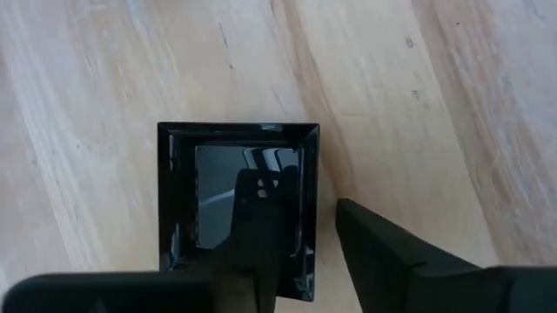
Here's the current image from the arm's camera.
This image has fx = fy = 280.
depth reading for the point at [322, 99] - 0.101m
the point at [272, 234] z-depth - 0.079m
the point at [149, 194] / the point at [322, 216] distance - 0.075m
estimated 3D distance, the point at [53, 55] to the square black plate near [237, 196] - 0.111m
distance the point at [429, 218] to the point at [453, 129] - 0.031m
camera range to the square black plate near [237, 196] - 0.104m
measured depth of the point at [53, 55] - 0.129m
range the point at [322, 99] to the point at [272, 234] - 0.051m
